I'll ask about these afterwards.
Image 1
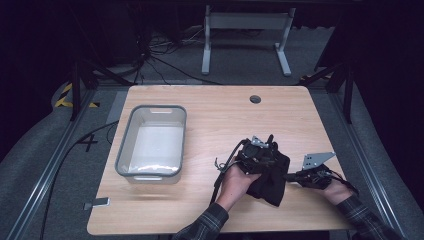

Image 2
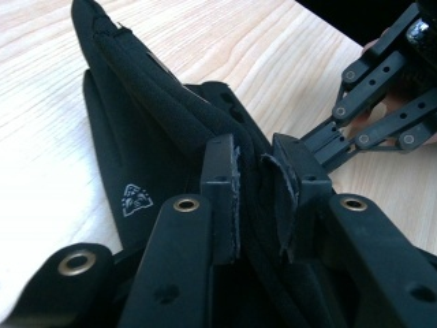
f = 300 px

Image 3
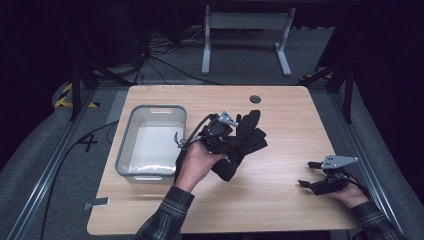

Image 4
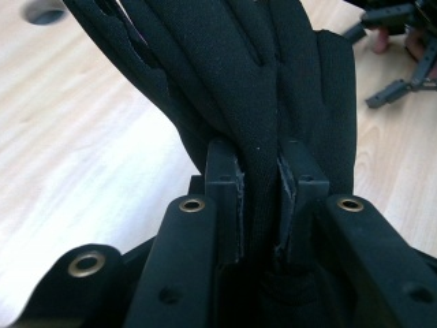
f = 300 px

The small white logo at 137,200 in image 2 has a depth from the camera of 6 inches.
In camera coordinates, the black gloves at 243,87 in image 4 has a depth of 4 inches.
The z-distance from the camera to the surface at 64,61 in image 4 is 13 inches.
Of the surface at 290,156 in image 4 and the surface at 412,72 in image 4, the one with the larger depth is the surface at 412,72 in image 4.
